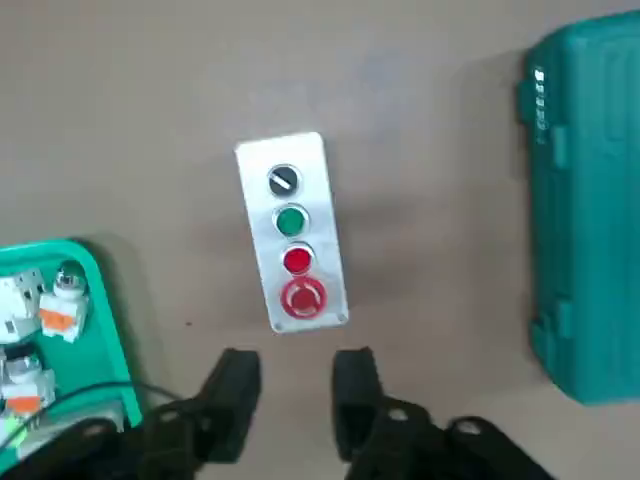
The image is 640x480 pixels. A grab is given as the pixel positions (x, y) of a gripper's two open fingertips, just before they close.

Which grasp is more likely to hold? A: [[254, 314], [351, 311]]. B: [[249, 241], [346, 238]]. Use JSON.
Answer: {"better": "B", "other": "off_balance"}

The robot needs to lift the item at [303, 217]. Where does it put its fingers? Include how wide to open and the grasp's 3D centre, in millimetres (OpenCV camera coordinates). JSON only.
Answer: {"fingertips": [[247, 241], [345, 226]], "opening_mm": 90, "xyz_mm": [-24, -9, 350]}

